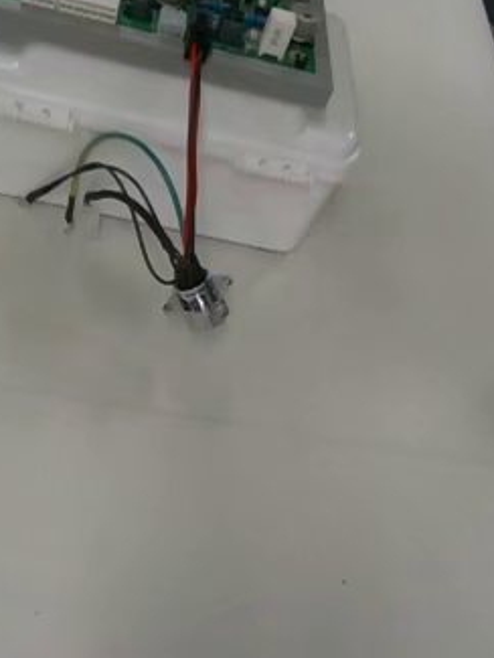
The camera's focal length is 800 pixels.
Let me know the depth of the plug seen at (x=197, y=35).

The camera is 41.6 centimeters from the plug seen at (x=197, y=35).

Let me know the depth of the spot at (x=239, y=209).

The camera is 51.1 centimeters from the spot at (x=239, y=209).

Let me know the depth of the spot at (x=130, y=150).

The camera is 46.3 centimeters from the spot at (x=130, y=150).

Let me know the depth of the spot at (x=420, y=490).

The camera is 49.1 centimeters from the spot at (x=420, y=490).

Let me know the depth of the socket seen at (x=197, y=302).

The camera is 46.6 centimeters from the socket seen at (x=197, y=302).

